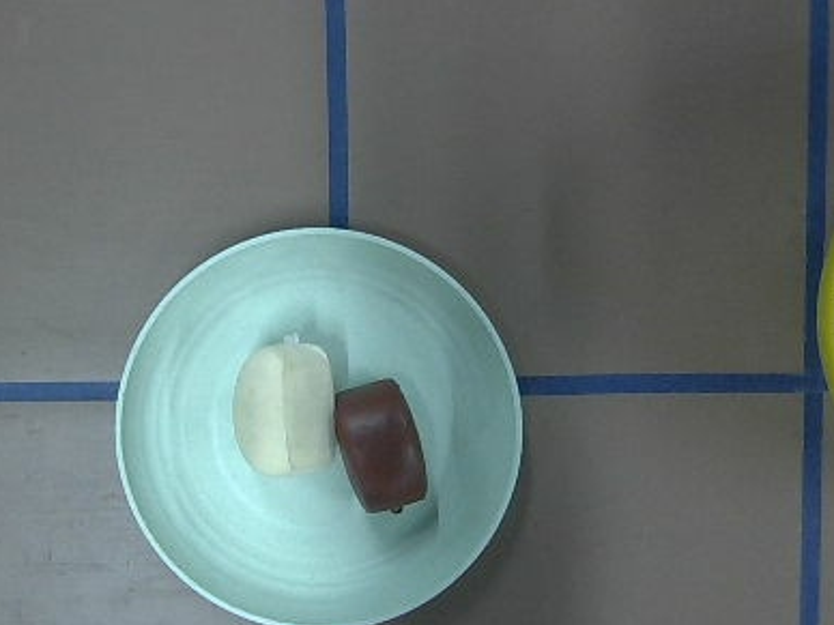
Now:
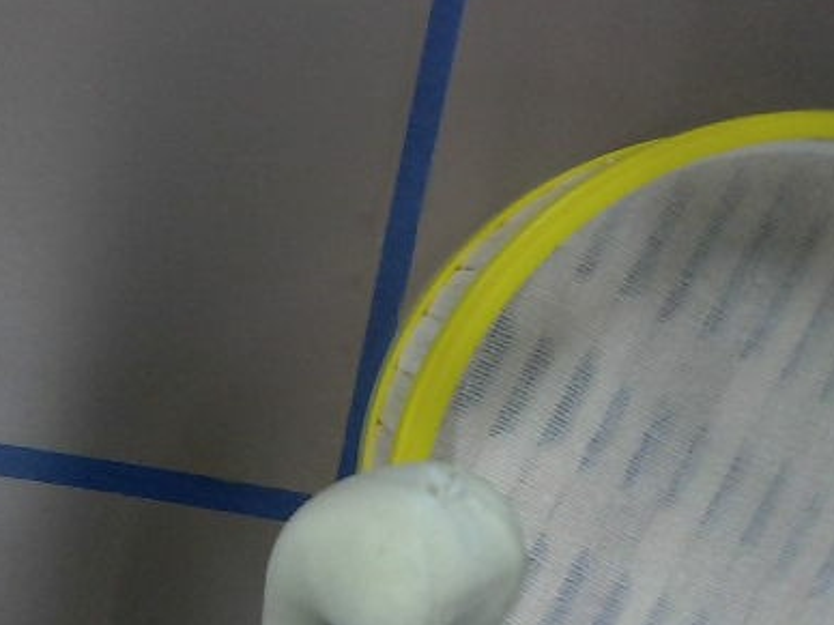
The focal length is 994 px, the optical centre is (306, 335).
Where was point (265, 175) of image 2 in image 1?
[730, 186]
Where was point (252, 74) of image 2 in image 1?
[712, 129]
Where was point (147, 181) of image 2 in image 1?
[661, 204]
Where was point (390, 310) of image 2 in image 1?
[820, 251]
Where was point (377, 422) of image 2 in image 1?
out of view
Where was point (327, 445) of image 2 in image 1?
[797, 340]
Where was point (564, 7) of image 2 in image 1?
out of view
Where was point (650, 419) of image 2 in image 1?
out of view
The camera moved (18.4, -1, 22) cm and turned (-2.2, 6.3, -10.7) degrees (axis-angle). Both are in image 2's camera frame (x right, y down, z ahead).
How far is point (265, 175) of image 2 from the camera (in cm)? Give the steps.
In image 1: (730, 186)
Lens distortion: small
Corrected for the turn = (730, 186) rotated by (2.2, -6.3, 10.7) degrees = (631, 223)
Shift in x = 631 - 265 = 366 px
Pixels from centre = 631 - 306 = 325 px
Depth = (focal length * move right - pixels from centre * move ahead) / shift = (994 * 18.4 - 325 * 22) / 366 = (18289.6 - 7150) / 366 = 11139.6 / 366 = 30.4 cm
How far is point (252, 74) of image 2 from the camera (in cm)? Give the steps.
In image 1: (712, 129)
Lens distortion: small
Corrected for the turn = (712, 129) rotated by (2.2, -6.3, 10.7) degrees = (626, 165)
Shift in x = 626 - 252 = 374 px
Pixels from centre = 626 - 306 = 320 px
Depth = (focal length * move right - pixels from centre * move ahead) / shift = (994 * 18.4 - 320 * 22) / 374 = (18289.6 - 7040) / 374 = 11249.6 / 374 = 30.1 cm
